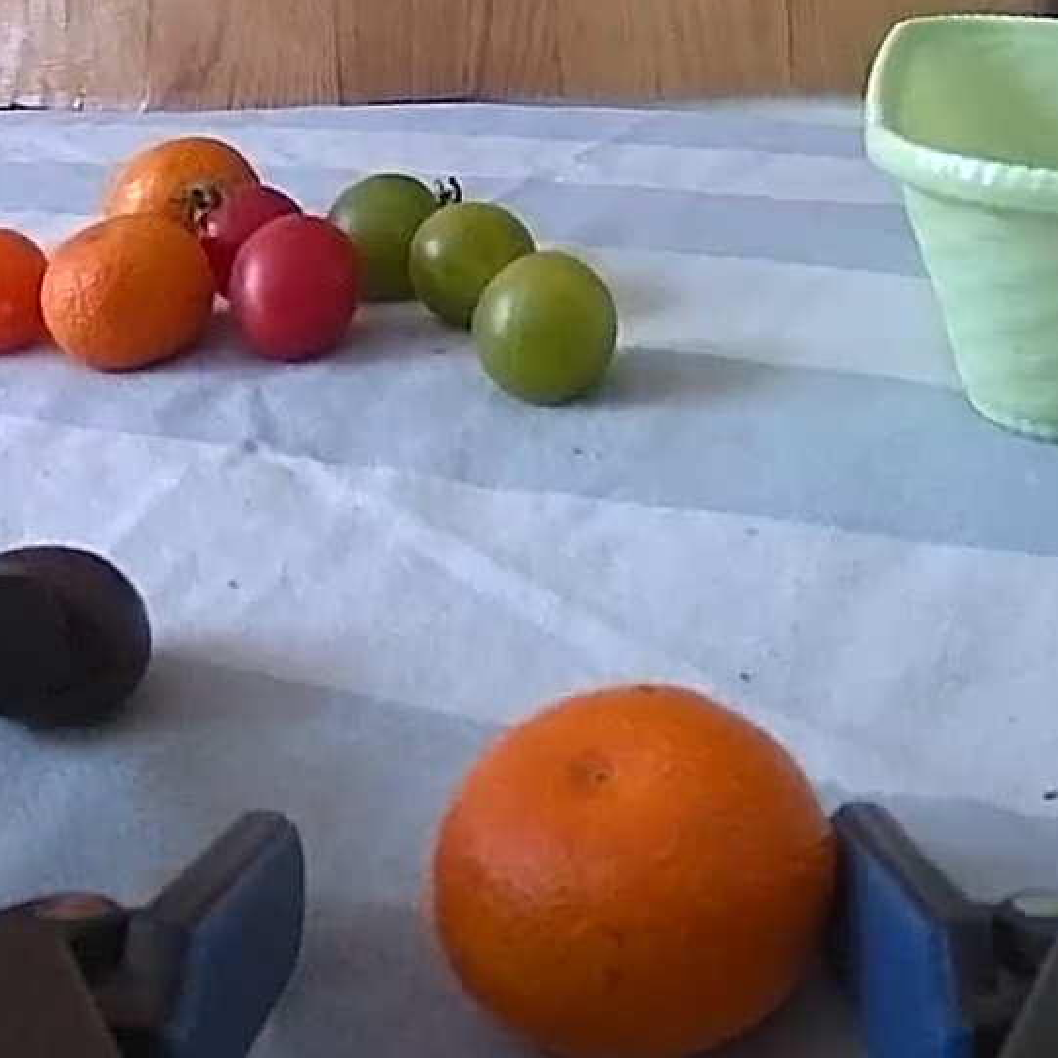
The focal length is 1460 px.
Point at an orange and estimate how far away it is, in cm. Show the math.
Pixel: (636, 863)
Opposite edges: (457, 790), (807, 965)
Apparent span = √((807 − 457)² + (965 − 790)²) = 391 px
True span ≈ 3.9 cm
Depth = focal length × true span ÷ apparent span = 1460 × 3.9 ÷ 391 = 14.6 cm
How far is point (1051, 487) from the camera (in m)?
0.24
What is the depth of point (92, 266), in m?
0.30
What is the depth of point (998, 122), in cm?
36.3
